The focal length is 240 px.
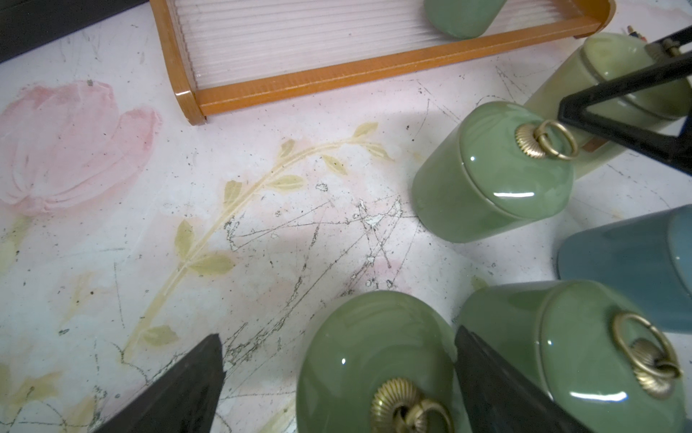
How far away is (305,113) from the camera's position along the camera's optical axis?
22.2 cm

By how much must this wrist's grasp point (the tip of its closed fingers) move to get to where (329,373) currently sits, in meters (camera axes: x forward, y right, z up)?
(-0.003, -0.004, -0.007)

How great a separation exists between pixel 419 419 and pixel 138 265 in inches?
7.33

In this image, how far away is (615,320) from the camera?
0.11m

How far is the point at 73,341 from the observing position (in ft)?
0.48

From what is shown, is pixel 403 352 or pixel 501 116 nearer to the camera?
pixel 403 352

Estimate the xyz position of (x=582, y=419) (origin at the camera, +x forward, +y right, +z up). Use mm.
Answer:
(100, 100, -81)

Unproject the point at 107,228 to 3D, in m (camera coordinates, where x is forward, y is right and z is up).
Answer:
(0.168, -0.162, -0.012)

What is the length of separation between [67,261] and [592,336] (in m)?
0.30

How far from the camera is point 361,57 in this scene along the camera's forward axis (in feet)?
0.81

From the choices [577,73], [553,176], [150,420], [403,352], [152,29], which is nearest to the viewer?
[150,420]

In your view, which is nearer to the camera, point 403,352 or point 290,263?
point 403,352

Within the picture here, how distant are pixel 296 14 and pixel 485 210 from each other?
0.841ft

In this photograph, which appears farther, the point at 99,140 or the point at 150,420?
the point at 99,140

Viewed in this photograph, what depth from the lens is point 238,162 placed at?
198 millimetres

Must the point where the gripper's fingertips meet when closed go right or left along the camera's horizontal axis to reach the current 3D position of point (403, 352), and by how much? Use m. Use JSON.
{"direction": "right", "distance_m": 0.024}

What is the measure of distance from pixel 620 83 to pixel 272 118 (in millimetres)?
241

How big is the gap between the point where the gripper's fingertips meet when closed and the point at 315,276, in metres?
0.09

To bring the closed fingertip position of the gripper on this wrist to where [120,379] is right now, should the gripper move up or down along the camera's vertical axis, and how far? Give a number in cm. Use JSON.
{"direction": "down", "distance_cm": 4.4}

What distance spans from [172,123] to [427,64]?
235 millimetres

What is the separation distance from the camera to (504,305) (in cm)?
14.4

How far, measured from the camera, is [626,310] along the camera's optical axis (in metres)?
0.11

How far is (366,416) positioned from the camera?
8.5 cm

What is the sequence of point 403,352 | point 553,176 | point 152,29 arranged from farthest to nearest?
point 152,29
point 553,176
point 403,352

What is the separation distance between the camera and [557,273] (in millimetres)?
214

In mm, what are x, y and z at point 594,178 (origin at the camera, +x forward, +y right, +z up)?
(255, 267, 31)

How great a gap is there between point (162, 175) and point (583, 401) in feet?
0.89
